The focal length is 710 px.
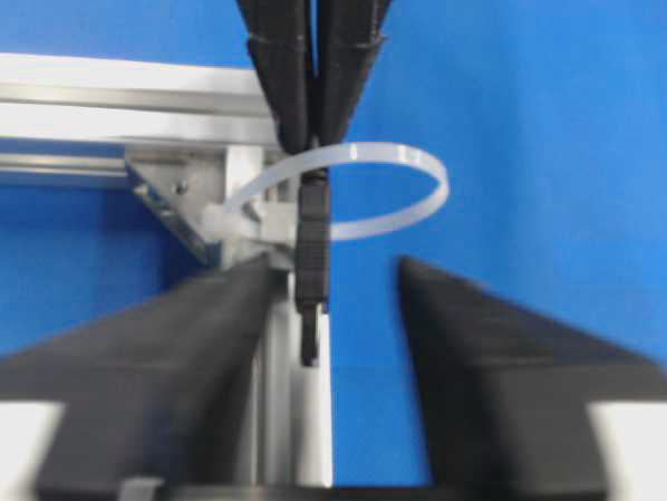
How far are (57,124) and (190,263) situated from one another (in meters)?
0.056

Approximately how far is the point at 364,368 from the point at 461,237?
5.8cm

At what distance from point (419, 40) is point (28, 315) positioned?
0.173 m

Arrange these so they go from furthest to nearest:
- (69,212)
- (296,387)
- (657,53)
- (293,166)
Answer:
(657,53) → (69,212) → (296,387) → (293,166)

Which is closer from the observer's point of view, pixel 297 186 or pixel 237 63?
pixel 297 186

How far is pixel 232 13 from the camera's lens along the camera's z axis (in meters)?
0.266

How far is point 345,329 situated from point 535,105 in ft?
0.391

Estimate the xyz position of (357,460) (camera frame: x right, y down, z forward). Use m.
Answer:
(0.007, 0.059, 0.202)

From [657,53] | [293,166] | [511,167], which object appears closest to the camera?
[293,166]

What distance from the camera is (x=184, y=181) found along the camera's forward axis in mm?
207

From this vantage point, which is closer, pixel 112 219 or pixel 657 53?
pixel 112 219

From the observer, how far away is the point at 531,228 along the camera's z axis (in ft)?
0.803

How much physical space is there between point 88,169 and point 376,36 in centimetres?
10.8

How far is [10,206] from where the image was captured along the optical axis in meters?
0.221

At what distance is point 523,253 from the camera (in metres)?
0.240

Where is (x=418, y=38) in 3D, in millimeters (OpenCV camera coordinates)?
(33, -82, 275)

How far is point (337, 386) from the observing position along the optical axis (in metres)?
0.210

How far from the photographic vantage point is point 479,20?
285mm

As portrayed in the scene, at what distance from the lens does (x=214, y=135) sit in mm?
209

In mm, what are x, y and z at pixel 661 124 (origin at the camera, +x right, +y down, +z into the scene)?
(127, -49, 275)

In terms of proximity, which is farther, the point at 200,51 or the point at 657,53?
the point at 657,53

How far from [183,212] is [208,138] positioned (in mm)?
24

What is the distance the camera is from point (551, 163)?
25.9cm
